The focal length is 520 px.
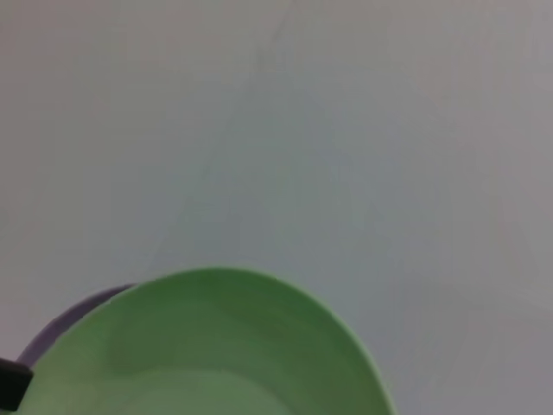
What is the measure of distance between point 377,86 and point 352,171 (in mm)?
113

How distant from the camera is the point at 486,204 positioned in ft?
1.89

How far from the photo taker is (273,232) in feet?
1.98

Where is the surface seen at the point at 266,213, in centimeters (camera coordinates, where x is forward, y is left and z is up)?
(61.2, 1.9, -0.6)

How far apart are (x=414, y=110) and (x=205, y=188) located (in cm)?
26.6

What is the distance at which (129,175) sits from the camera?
0.65m

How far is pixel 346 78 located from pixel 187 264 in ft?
0.98

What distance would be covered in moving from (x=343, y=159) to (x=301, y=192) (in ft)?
0.21

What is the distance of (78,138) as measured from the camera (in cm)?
66.9

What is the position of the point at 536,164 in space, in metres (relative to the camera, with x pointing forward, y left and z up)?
(0.578, -0.278, 0.048)

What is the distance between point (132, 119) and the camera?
670 millimetres

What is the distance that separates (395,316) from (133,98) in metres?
0.42

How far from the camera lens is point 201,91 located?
0.67 meters

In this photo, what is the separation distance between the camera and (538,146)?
583 mm

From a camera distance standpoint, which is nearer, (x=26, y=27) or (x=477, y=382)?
(x=477, y=382)

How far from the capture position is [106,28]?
0.71 m

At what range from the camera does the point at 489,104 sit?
23.92 inches

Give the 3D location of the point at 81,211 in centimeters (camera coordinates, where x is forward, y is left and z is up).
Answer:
(63.9, 24.3, -0.3)

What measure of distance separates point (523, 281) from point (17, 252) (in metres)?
0.57
